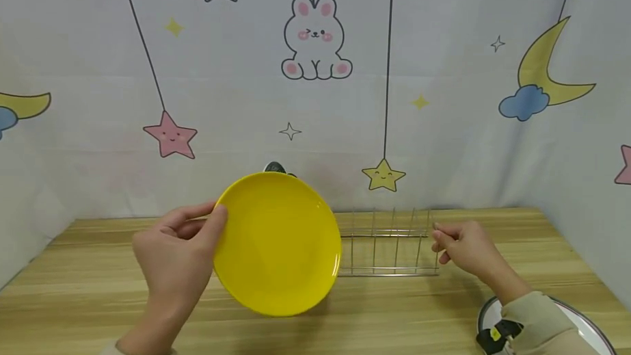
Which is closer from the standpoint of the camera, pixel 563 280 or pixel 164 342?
pixel 164 342

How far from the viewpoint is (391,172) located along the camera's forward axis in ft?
2.218

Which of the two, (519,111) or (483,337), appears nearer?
(483,337)

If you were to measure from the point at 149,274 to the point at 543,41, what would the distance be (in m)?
0.674

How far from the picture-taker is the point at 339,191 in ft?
2.397

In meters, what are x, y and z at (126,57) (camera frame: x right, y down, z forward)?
(-0.307, -0.218, 0.598)

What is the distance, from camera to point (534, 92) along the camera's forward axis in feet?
1.884

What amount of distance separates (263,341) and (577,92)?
0.702m

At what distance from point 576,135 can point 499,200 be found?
214 mm

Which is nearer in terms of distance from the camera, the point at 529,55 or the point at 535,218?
the point at 529,55

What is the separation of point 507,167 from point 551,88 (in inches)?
7.34

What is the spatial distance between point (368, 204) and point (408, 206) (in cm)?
9.1

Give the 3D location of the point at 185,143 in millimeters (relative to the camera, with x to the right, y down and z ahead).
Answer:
(-236, -68, 652)

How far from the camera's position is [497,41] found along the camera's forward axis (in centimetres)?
52.5

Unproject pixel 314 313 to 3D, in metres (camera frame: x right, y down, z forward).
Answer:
(0.000, 0.231, 0.512)

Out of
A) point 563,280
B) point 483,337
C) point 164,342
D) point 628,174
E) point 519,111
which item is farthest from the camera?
point 519,111

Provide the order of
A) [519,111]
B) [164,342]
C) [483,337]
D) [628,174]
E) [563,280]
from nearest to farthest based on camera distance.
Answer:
1. [164,342]
2. [483,337]
3. [628,174]
4. [563,280]
5. [519,111]

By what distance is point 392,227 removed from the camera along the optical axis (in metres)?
0.627

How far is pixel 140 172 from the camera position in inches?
27.32

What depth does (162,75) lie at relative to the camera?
602 mm

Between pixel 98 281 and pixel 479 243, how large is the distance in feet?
2.005

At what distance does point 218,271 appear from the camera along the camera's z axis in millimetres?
375

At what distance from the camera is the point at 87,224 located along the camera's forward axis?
0.744m
